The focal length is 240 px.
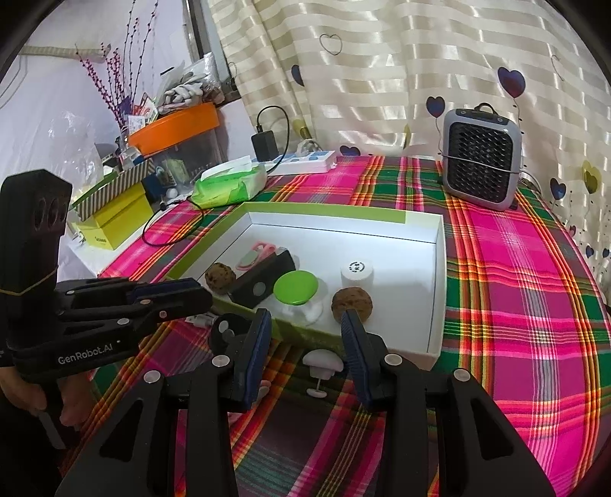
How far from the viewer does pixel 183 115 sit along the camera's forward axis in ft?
1.434

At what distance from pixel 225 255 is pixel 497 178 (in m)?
0.367

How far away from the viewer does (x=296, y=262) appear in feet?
0.792

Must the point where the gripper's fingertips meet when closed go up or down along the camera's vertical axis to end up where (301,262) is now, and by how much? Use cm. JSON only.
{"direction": "up", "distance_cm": 3.0}

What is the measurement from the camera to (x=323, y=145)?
51.0 cm

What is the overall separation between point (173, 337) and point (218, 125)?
1.924 feet

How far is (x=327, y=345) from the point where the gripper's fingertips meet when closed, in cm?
2.6

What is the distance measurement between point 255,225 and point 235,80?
1.447 feet

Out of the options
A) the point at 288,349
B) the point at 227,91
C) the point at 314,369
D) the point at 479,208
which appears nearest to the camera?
the point at 314,369

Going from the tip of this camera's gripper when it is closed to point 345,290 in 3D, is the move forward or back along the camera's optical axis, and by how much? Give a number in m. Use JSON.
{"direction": "forward", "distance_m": 0.042}

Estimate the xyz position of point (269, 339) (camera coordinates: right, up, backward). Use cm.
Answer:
(-1.6, -3.9, -10.5)

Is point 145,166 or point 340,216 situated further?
point 145,166

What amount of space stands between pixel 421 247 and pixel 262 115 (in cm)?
49.6

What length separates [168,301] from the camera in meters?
0.129

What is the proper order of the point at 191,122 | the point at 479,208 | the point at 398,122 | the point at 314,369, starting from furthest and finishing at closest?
the point at 191,122
the point at 398,122
the point at 479,208
the point at 314,369

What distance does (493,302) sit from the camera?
15.0cm

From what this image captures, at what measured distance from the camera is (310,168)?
1.449 ft

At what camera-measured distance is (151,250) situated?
34.1 cm

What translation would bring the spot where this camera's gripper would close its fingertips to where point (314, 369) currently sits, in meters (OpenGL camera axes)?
(0.005, -0.034, -0.005)

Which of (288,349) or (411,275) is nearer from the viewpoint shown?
(288,349)

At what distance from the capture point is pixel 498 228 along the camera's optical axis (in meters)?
0.221

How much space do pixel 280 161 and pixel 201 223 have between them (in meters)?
0.218

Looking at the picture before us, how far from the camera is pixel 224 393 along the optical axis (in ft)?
0.213

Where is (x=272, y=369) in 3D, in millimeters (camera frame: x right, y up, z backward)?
(-23, -82, -155)

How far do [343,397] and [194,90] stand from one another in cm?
65.1

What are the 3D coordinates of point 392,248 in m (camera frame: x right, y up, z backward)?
(0.089, 0.008, -0.227)

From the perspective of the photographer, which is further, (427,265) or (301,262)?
(301,262)
